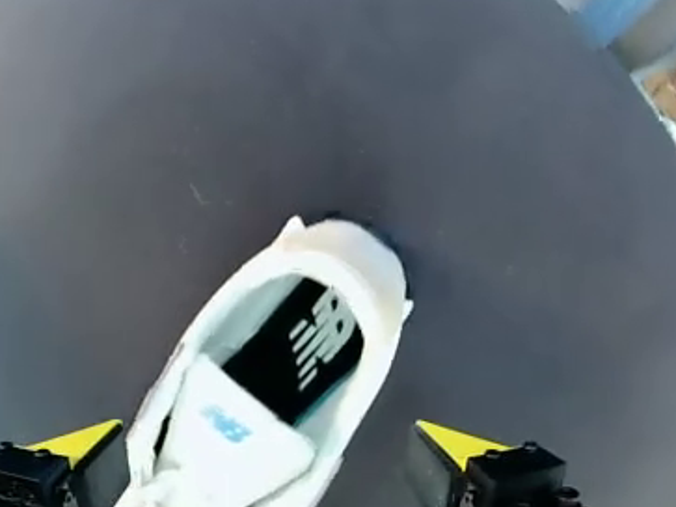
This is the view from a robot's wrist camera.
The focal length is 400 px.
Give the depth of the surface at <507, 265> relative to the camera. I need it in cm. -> 25.5 cm
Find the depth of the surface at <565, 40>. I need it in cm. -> 26.7 cm
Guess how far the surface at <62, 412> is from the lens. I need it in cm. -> 24.6 cm
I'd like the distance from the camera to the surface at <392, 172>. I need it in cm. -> 25.8 cm
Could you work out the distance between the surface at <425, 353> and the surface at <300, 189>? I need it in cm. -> 13.6 cm
